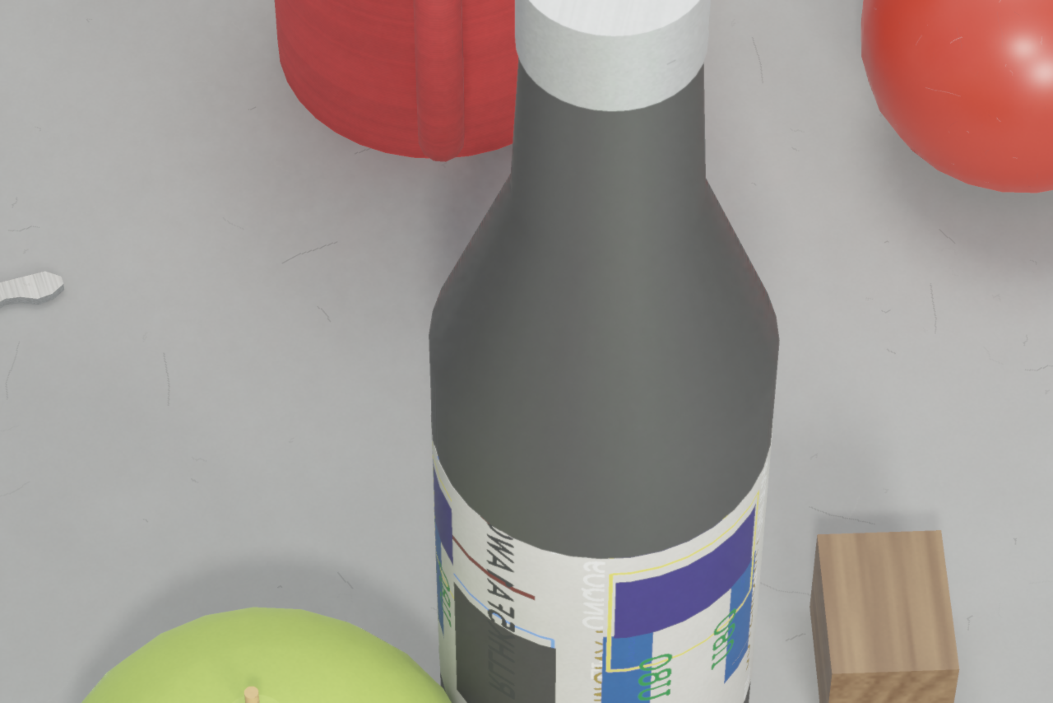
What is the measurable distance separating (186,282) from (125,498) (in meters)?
0.06

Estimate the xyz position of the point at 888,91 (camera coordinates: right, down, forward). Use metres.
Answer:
(0.078, -0.056, 0.828)

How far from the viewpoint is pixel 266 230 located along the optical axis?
84.7cm

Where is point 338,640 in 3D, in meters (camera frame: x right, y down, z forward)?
(-0.034, 0.053, 0.697)

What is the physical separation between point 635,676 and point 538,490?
5.8 cm

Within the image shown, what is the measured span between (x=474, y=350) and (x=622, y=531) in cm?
4.1

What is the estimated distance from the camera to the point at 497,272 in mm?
627

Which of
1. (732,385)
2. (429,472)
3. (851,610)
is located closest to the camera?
(732,385)

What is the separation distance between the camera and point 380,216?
0.85 m

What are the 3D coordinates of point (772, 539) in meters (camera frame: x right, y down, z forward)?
(0.051, 0.039, 0.796)

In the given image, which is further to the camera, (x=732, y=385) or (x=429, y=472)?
(x=429, y=472)

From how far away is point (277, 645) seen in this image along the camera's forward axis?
69.1 centimetres

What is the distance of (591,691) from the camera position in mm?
688

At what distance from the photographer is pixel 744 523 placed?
2.195 ft

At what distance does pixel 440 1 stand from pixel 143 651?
0.15 m

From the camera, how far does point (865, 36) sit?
83.4 centimetres

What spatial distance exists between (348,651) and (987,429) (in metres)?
0.18

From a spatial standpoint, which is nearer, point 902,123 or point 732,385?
point 732,385

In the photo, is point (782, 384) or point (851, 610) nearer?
point (851, 610)

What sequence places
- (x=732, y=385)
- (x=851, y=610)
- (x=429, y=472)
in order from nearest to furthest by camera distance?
(x=732, y=385)
(x=851, y=610)
(x=429, y=472)

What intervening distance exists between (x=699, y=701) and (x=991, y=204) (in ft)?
0.63

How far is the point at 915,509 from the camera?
801mm

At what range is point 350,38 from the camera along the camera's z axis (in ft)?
2.74
